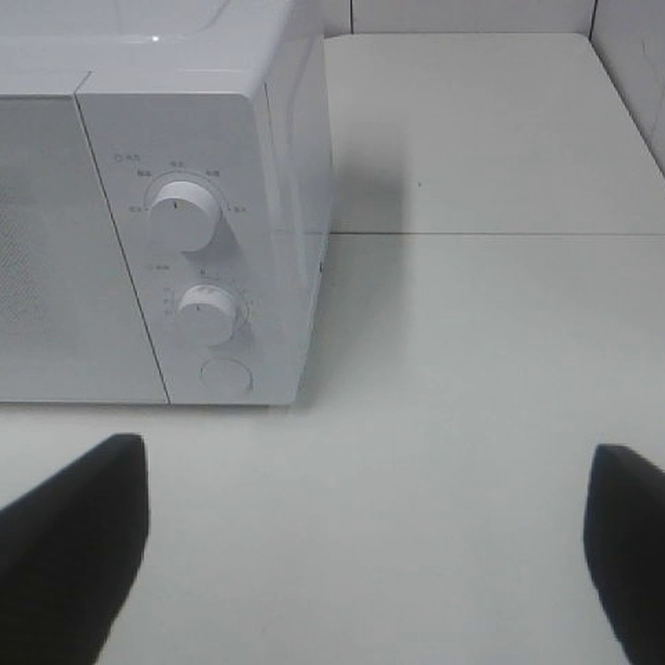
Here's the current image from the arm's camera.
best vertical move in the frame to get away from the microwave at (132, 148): down
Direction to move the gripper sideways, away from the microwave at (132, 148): right.
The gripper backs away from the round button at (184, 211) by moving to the right.
